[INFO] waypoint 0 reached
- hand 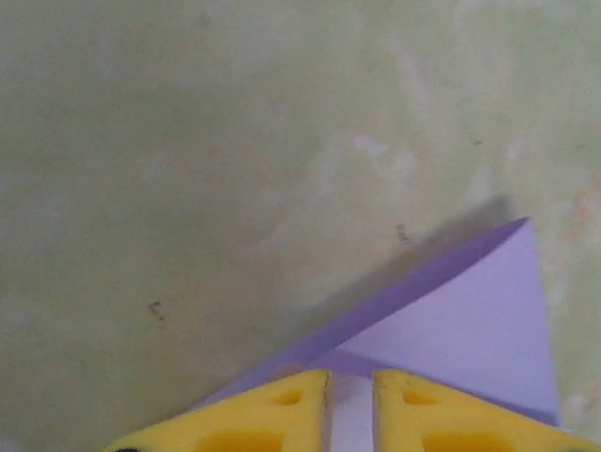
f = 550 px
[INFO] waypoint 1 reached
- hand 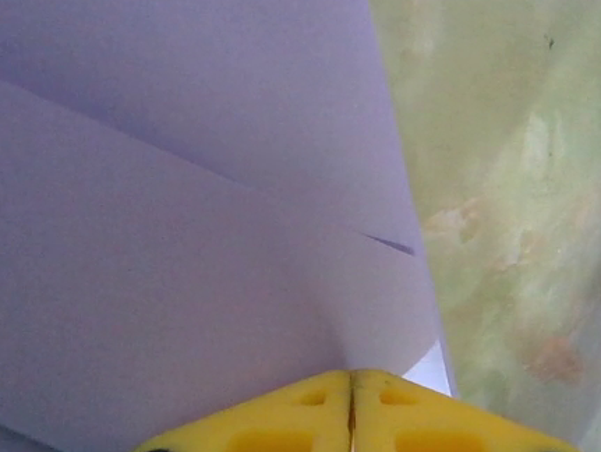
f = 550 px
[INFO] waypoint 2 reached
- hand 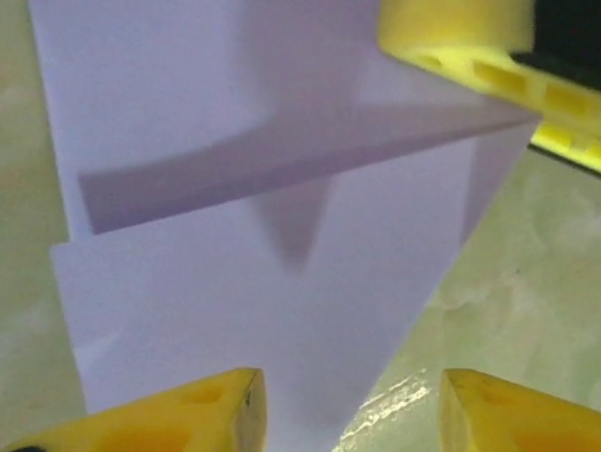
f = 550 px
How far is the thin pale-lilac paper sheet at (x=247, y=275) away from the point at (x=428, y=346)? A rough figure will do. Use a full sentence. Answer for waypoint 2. From the thin pale-lilac paper sheet at (x=247, y=275) to the point at (x=428, y=346) it is 2 in.
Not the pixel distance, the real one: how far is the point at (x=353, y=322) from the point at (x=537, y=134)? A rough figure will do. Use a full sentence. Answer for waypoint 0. Going straight from the point at (x=353, y=322) to the point at (x=537, y=134) covers 3 in.
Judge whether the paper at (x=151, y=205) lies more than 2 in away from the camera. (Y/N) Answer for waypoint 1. Y
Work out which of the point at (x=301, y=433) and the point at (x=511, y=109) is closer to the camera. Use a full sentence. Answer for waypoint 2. Between the point at (x=511, y=109) and the point at (x=301, y=433), the nearer to the camera turns out to be the point at (x=511, y=109).
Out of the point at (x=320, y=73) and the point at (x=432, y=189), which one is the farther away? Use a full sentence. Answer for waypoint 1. Of the point at (x=320, y=73) and the point at (x=432, y=189), the camera is farther from the point at (x=432, y=189).
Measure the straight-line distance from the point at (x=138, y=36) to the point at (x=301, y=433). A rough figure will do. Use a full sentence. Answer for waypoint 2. The 3D distance between the point at (x=138, y=36) and the point at (x=301, y=433) comes to 4 in.
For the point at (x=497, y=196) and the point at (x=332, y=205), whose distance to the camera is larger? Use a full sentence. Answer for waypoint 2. Between the point at (x=332, y=205) and the point at (x=497, y=196), the one that lies farther from the camera is the point at (x=497, y=196).
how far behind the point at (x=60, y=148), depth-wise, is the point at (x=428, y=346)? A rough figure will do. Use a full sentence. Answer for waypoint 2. Behind the point at (x=60, y=148), at a greater camera distance, sits the point at (x=428, y=346), by 1 in.
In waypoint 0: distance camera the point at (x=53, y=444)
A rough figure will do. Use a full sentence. From the lens, the point at (x=53, y=444) is about 3 in away.
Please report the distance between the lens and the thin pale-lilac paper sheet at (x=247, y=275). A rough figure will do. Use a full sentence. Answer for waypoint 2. The estimated depth of the thin pale-lilac paper sheet at (x=247, y=275) from the camera is 5 in.
